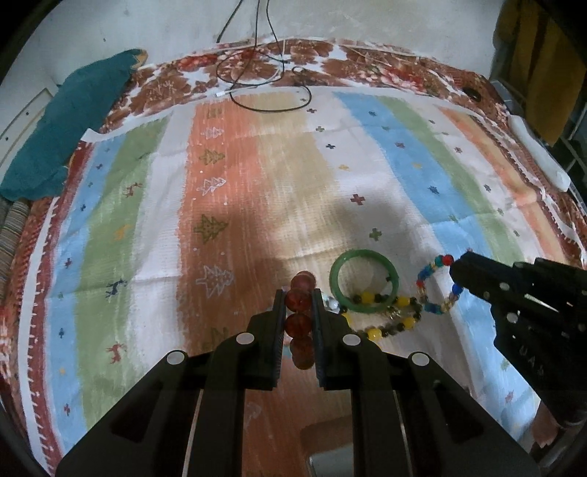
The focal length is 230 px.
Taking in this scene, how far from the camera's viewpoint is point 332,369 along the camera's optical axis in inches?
2.58

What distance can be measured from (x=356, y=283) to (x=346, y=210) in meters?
0.094

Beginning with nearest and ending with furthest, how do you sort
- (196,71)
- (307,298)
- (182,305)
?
(307,298) → (182,305) → (196,71)

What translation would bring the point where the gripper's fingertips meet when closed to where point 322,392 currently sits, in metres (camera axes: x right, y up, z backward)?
(0.024, -0.103, -0.044)

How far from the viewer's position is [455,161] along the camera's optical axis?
1.182ft

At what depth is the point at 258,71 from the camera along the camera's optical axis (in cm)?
48.4

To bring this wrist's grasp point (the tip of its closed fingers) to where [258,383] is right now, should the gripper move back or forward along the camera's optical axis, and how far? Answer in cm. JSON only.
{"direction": "back", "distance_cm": 6.9}

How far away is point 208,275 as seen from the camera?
8.84 inches

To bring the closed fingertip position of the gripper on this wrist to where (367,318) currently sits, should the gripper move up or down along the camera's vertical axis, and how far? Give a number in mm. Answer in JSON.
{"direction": "down", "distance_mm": 43}

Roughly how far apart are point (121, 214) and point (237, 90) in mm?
380

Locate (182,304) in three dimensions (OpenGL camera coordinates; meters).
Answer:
(-0.117, -0.064, -0.204)

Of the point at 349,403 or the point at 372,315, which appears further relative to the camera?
the point at 372,315

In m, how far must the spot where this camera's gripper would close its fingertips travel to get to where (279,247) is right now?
0.123

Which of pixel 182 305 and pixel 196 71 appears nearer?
pixel 182 305

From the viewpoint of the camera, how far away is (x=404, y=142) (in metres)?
0.368

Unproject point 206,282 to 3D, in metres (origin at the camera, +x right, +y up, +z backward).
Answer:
(-0.095, -0.042, -0.220)

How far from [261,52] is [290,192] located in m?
0.606

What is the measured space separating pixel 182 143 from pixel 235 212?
19.6 cm

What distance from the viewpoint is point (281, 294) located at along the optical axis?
0.118 m

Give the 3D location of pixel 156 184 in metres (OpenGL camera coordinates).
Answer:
(-0.212, 0.087, -0.284)

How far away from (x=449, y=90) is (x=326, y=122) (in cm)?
65.7

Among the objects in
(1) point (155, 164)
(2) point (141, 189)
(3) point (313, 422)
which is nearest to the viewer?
(3) point (313, 422)

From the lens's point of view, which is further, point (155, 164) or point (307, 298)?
point (155, 164)

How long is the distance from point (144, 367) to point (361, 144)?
1.439 feet

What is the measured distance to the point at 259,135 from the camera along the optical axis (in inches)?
13.54

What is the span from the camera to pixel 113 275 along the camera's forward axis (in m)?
0.212

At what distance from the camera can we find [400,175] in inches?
12.39
